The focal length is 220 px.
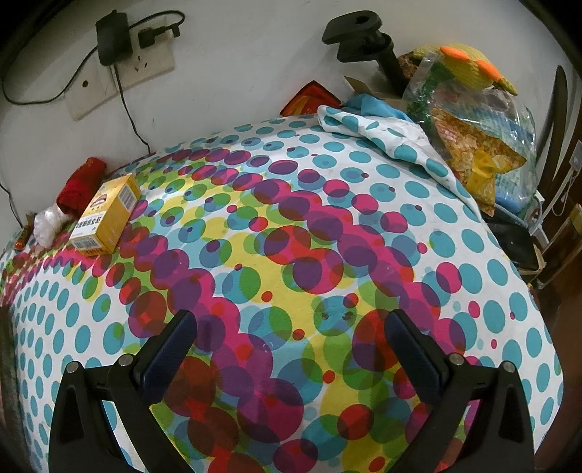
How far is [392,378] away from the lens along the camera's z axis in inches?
3.71

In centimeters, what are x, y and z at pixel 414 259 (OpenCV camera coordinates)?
(8.5, 0.8, 13.6)

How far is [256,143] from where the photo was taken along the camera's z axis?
247 millimetres

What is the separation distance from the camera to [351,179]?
0.192 m

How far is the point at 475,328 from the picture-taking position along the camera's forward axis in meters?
0.100

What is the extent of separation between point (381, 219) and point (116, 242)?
0.775ft

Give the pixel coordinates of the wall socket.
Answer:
[124,80]

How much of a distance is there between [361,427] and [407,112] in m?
0.350

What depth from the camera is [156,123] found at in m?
0.242

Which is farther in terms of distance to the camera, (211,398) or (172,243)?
(172,243)

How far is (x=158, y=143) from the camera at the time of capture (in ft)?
0.873

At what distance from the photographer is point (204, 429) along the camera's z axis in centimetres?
8.3

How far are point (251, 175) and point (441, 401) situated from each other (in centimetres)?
21.4

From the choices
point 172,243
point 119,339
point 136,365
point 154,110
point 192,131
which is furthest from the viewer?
point 192,131

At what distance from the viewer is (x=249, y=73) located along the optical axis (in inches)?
9.22

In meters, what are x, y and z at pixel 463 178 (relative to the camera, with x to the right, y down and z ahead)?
(0.185, -0.074, 0.177)

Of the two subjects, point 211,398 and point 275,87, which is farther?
point 275,87

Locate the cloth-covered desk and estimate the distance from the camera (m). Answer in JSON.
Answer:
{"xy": [400, 189], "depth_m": 0.181}

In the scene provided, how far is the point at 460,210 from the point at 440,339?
0.127 meters
